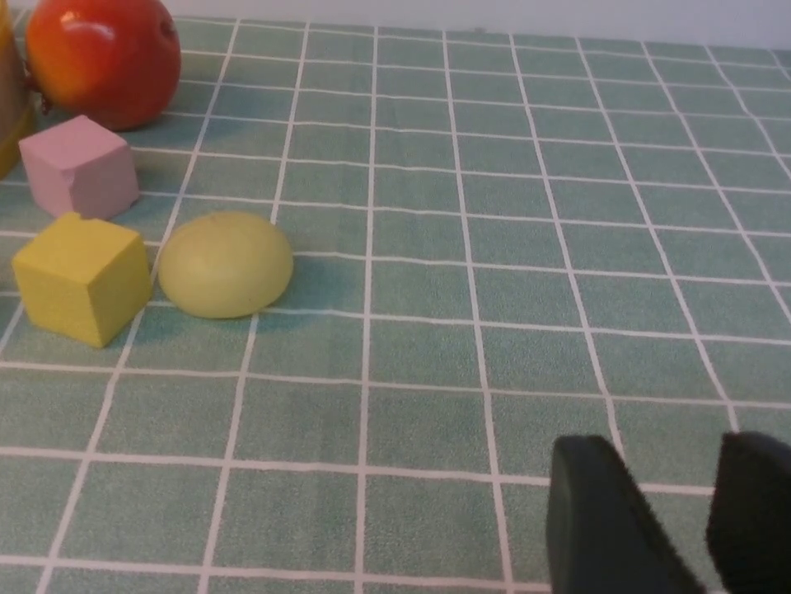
1. Determine the physical width of the yellow cube. I need it in millimeters. Reply in plain English.
I'd put it at 54mm.
